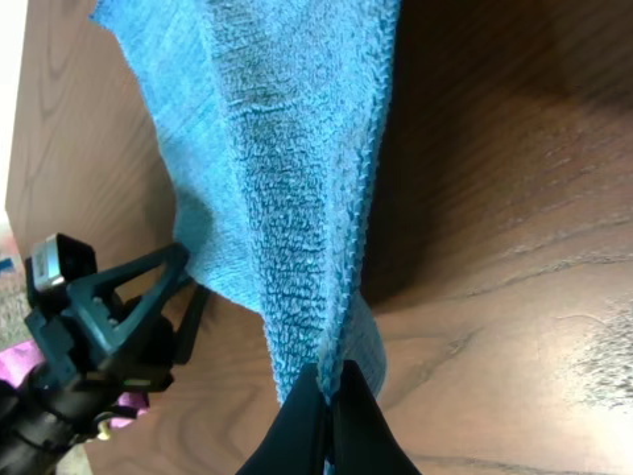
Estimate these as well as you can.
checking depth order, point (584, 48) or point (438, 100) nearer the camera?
point (584, 48)

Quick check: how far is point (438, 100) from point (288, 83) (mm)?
75

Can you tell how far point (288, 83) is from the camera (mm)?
206

